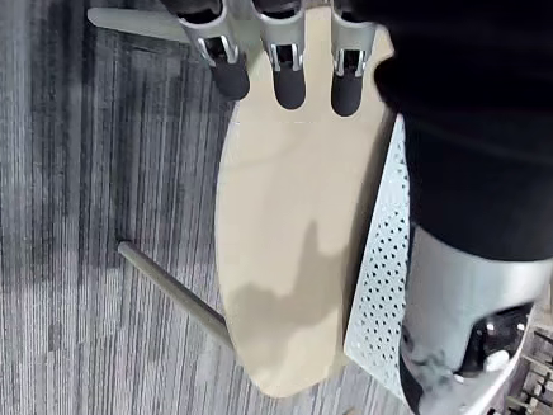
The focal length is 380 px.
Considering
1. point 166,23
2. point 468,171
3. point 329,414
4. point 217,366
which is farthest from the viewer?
point 329,414

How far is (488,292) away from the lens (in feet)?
0.24

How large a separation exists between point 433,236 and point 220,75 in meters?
0.11

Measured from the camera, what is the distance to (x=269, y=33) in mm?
130

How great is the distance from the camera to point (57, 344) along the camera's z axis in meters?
0.72

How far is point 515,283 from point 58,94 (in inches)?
25.69

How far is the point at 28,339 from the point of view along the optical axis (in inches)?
27.02

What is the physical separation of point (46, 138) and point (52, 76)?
0.291ft

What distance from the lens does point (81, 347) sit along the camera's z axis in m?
0.74

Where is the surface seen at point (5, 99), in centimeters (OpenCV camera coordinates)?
(-35.5, -14.4, 56.1)

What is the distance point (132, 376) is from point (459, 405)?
0.84 metres

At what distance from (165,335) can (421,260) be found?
828 millimetres

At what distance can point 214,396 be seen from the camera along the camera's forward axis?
3.138 feet

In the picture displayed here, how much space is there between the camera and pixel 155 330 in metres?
0.81

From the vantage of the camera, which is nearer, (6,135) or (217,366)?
(6,135)

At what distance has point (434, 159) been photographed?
0.07 meters

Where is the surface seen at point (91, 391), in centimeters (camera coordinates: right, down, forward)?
(-33.8, 34.2, 78.5)

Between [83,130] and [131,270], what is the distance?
0.26 m

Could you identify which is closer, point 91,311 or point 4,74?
point 4,74

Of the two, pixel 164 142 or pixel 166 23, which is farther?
pixel 164 142

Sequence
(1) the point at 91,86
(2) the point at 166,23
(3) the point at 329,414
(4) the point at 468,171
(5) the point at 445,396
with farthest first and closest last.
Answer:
(3) the point at 329,414, (1) the point at 91,86, (2) the point at 166,23, (5) the point at 445,396, (4) the point at 468,171

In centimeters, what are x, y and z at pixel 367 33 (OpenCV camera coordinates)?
(2.7, -5.2, 11.0)

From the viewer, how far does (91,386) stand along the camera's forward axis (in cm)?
78.2
